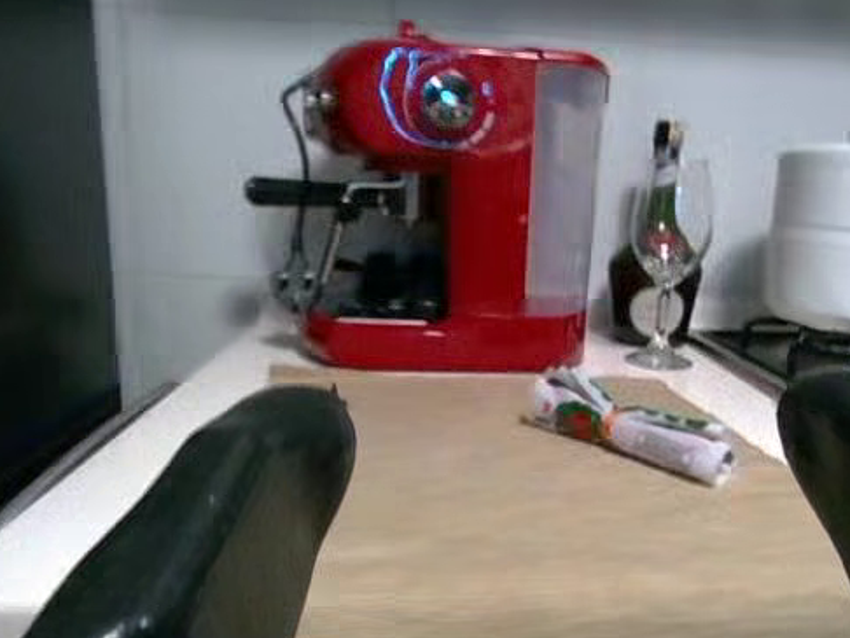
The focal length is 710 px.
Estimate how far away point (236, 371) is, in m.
0.537
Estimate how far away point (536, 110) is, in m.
0.537
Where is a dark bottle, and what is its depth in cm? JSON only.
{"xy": [634, 292], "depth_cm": 68.1}
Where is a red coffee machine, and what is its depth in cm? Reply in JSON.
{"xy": [481, 135], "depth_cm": 53.2}
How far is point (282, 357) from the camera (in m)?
0.578
